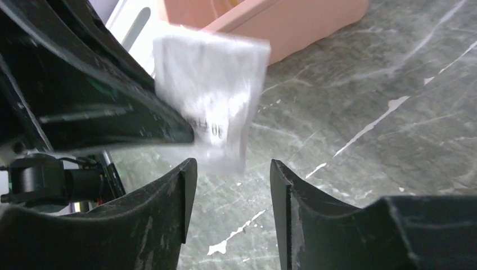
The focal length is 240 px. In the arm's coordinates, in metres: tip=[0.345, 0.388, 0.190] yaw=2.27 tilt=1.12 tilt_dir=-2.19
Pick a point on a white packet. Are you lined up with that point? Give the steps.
White packet: pixel (211, 64)
Going straight down, the gripper lands at: (235, 164)
Error right in the picture ≈ 0.006 m, ignoring height (the point only appears left of the landing spot because of the viewpoint)
Error up in the picture ≈ 0.048 m
Picture right, in the arm's axes = (cos(yaw), sin(yaw)) = (cos(2.27), sin(2.27)) = (-0.644, 0.765)
Picture up, in the arm's axes = (-sin(yaw), cos(yaw)) = (-0.765, -0.644)
Move = error right × picture right + error up × picture up = 0.006 × (-0.644, 0.765) + 0.048 × (-0.765, -0.644) = (-0.041, -0.026) m
New position = tip + move = (0.345, 0.388) + (-0.041, -0.026) = (0.304, 0.362) m
Length of the move = √((-0.041)² + (-0.026)²) = 0.049 m
Lined up (within 0.02 m)? 0.049 ≥ 0.02, so no
